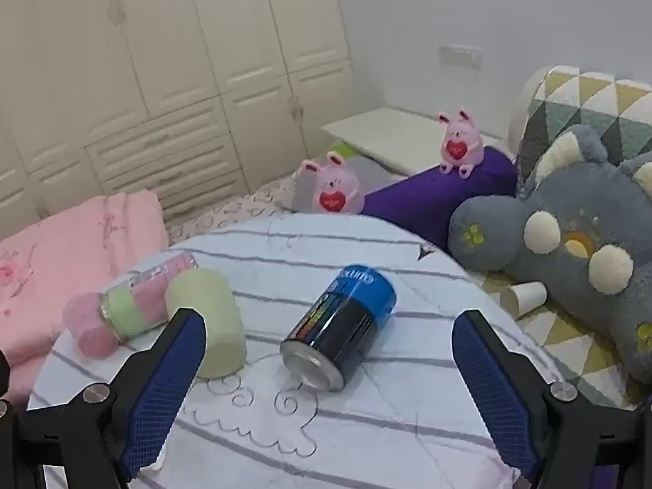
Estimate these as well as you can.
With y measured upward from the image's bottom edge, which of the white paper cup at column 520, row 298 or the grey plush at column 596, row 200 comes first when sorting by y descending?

The grey plush

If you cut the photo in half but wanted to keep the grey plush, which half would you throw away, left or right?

Left

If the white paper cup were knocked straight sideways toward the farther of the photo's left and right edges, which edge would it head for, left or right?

Left

